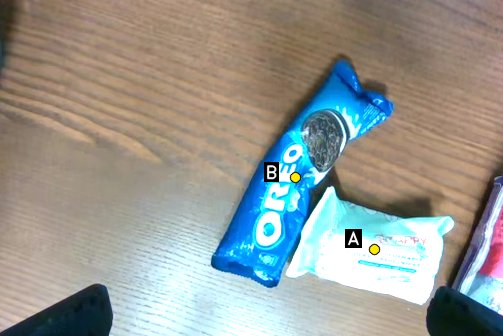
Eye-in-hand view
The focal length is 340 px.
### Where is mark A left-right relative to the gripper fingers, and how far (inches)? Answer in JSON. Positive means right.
{"right_in": 3.2}

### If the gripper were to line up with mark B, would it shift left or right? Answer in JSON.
{"value": "right"}

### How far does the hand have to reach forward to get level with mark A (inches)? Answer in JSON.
{"value_in": 5.6}

